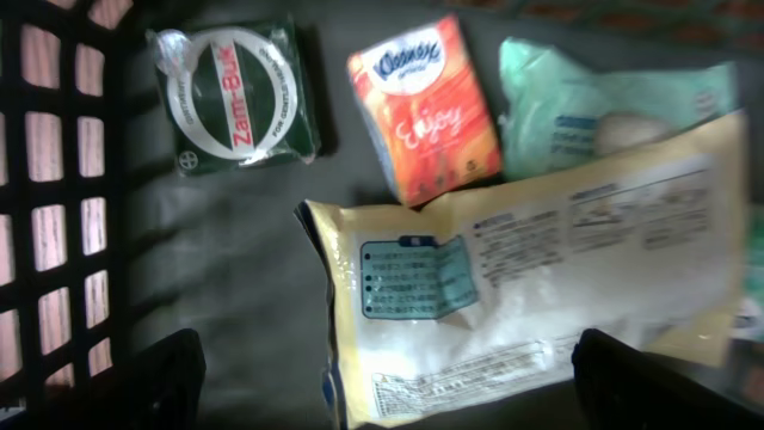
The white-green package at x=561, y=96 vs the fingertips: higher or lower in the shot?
Higher

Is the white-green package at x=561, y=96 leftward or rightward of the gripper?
Right

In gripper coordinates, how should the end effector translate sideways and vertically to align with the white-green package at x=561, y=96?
81 millimeters right; 44 millimeters up

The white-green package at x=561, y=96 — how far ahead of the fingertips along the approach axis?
112 millimeters

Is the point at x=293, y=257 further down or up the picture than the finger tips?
Up

